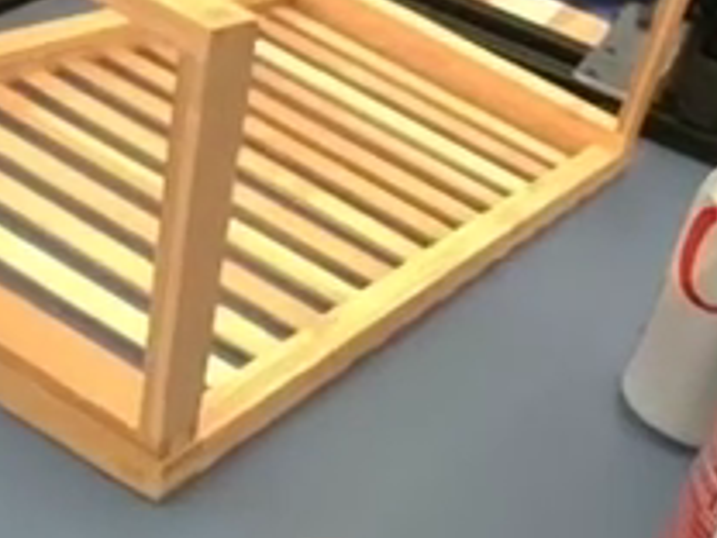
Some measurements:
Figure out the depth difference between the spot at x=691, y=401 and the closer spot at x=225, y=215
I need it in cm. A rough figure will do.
11
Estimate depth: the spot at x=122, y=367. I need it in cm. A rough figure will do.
38
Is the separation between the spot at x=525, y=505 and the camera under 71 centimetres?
Yes.
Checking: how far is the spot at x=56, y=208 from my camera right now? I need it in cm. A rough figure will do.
48
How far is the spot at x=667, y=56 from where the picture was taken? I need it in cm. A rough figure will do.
67
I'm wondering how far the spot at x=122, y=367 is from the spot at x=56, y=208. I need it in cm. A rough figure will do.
12
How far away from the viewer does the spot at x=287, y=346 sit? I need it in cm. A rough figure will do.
42
